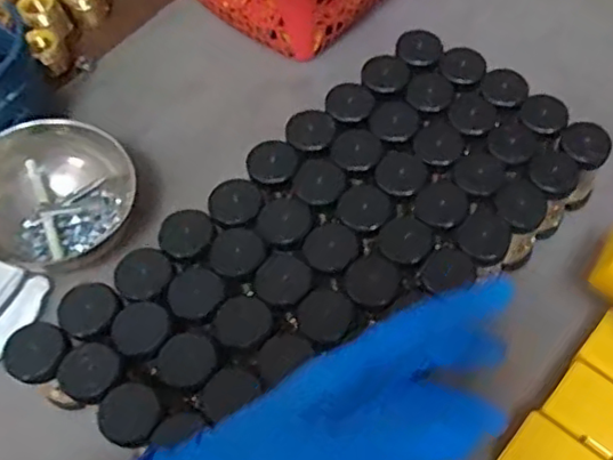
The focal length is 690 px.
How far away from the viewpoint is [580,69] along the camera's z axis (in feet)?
1.817

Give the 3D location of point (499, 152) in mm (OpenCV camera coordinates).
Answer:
(132, -54, 460)

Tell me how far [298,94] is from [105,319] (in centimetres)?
24.7

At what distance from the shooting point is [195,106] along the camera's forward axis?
0.580 metres

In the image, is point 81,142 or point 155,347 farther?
point 81,142

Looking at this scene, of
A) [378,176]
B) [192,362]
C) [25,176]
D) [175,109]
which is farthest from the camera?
[175,109]

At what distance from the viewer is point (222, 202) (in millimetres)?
461

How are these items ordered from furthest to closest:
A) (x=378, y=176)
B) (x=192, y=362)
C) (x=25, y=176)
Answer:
(x=25, y=176) > (x=378, y=176) > (x=192, y=362)

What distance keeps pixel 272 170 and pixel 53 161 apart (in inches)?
6.22

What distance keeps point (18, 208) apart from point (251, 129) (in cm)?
17.2

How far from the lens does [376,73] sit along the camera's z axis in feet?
1.652

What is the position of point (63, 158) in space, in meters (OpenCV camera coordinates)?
(-0.164, -0.048, 0.518)

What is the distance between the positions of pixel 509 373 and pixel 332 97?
0.229m

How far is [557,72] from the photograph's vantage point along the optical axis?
55.2cm

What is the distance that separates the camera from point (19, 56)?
1.693 feet

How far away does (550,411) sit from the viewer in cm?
39.0

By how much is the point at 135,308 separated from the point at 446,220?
197 millimetres

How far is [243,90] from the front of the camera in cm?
57.9

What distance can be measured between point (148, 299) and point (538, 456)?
0.250m

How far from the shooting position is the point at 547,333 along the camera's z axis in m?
0.457

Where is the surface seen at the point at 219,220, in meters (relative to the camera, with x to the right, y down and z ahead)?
(-0.053, -0.005, 0.454)

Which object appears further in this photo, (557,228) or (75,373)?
(557,228)
